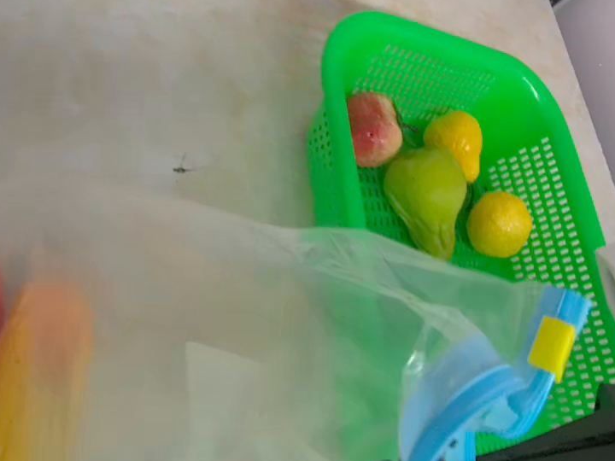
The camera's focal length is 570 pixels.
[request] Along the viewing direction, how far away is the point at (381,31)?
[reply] 0.409 m.
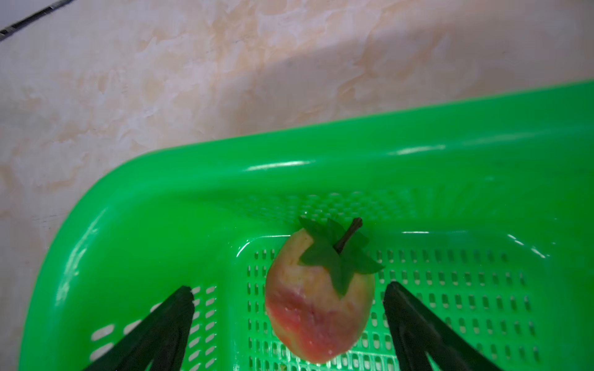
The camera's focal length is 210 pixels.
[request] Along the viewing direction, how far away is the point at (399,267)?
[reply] 0.130 m.
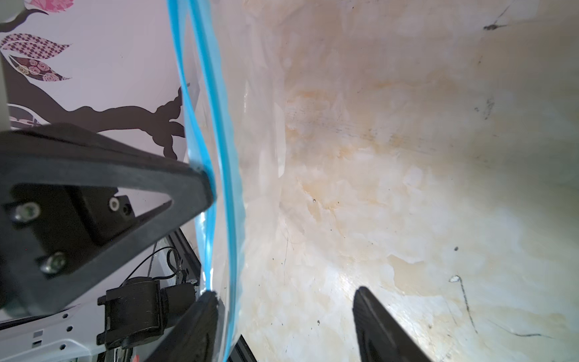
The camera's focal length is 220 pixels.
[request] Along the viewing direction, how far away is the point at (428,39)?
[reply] 0.197 m.
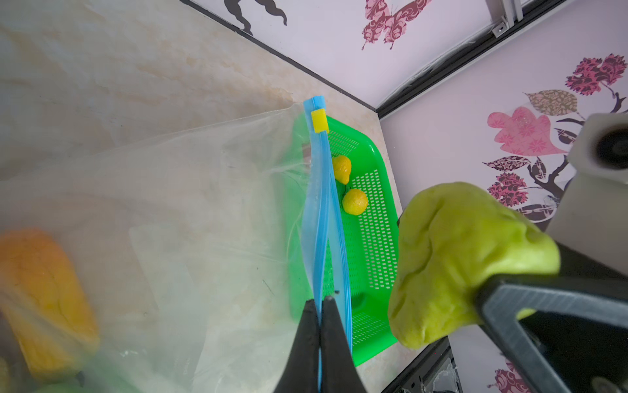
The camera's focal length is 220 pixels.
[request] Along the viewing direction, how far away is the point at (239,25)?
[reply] 0.489 m.
